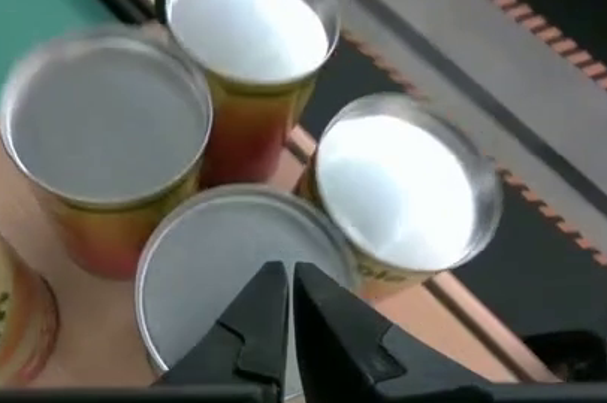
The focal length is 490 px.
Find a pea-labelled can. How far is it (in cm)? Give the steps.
Pixel: (399, 178)
Edge pixels: (348, 104), (452, 268)
Size in the image = √((452 − 348)² + (268 − 104)²) = 194 px
True size ≈ 7.3 cm
Depth = focal length × true size ÷ size in the image = 490 × 7.3 ÷ 194 = 18.4 cm
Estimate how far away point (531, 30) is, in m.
1.820
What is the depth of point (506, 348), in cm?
28.9
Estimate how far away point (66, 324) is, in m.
0.230
